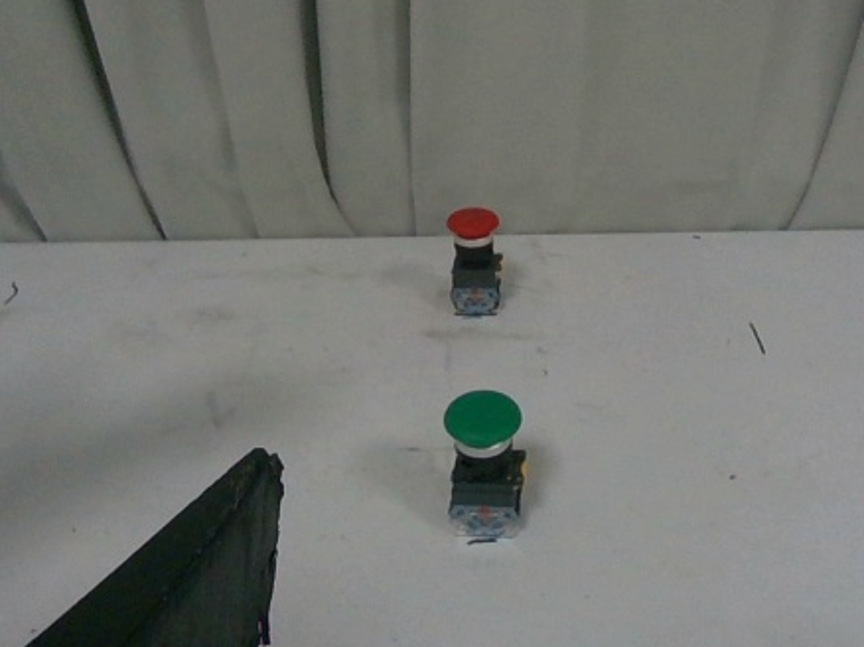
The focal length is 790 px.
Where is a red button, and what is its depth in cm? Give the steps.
Position in the image: (470, 261)
Edge pixels: (472, 207), (478, 315)
Size in pixels = sqrt((478 - 472)**2 + (315 - 207)**2) = 108 px
Actual size ~ 8.2 cm
Distance = focal length * actual size / size in pixels = 790 * 8.2 / 108 = 60.0 cm
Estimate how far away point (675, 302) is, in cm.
60.8
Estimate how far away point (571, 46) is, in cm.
59.1
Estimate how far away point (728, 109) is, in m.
0.624
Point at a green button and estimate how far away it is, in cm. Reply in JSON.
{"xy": [482, 466], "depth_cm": 38.5}
